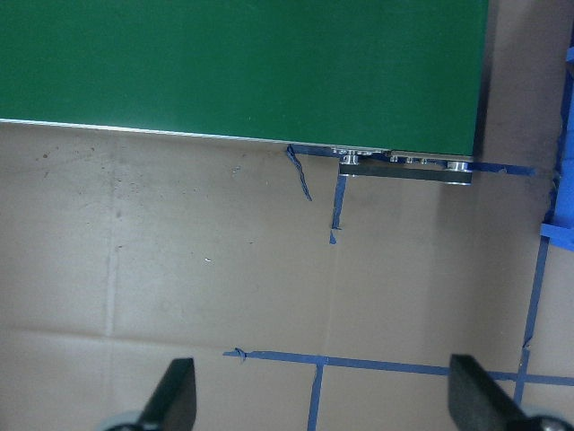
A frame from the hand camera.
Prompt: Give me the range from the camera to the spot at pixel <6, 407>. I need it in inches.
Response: 19.3 inches

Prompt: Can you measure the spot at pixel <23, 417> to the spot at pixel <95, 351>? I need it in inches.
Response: 4.8 inches

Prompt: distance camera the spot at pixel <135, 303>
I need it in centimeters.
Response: 47.9 centimeters

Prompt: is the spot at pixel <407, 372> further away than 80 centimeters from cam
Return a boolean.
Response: False

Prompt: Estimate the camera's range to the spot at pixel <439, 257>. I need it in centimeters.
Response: 47.4 centimeters

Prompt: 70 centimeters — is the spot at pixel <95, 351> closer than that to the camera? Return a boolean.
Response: True

